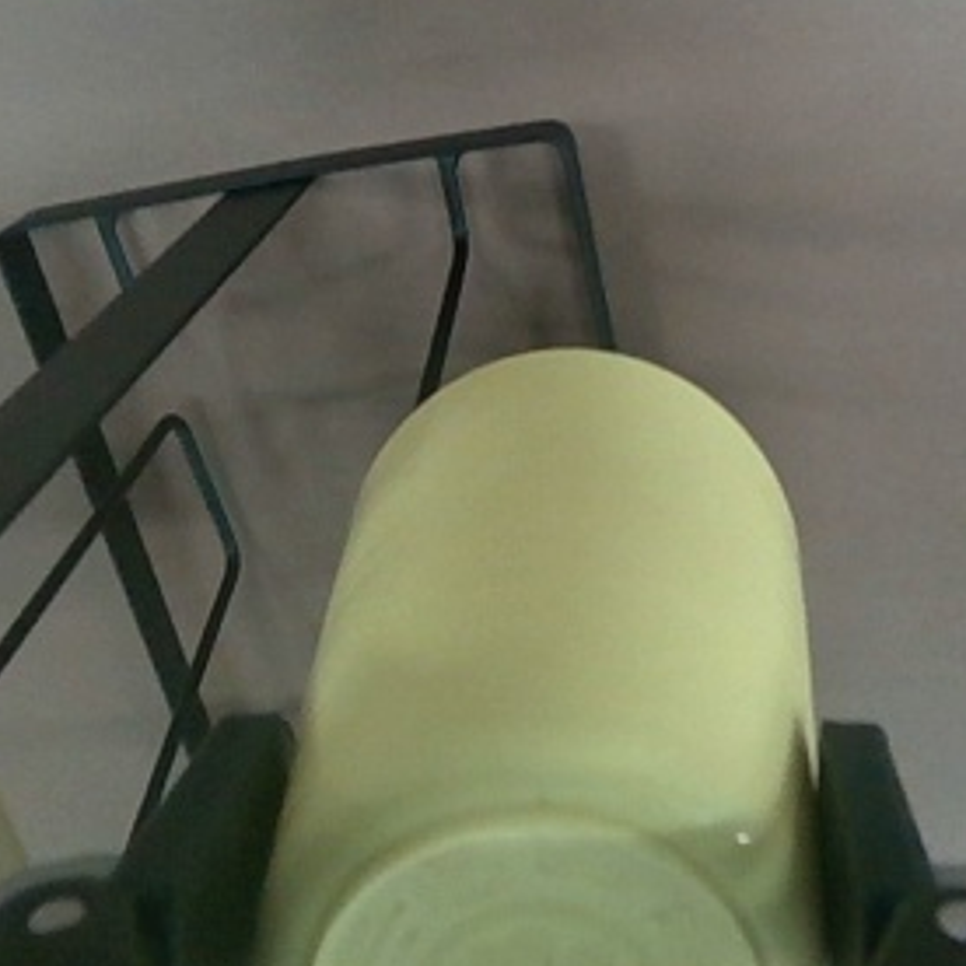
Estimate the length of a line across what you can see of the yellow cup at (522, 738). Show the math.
True size ~ 5.7 cm
Edges: (302, 738), (813, 738)
Apparent size = 813 - 302 = 511 px
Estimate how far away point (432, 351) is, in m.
0.311
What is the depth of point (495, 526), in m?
0.168
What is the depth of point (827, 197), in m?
0.299
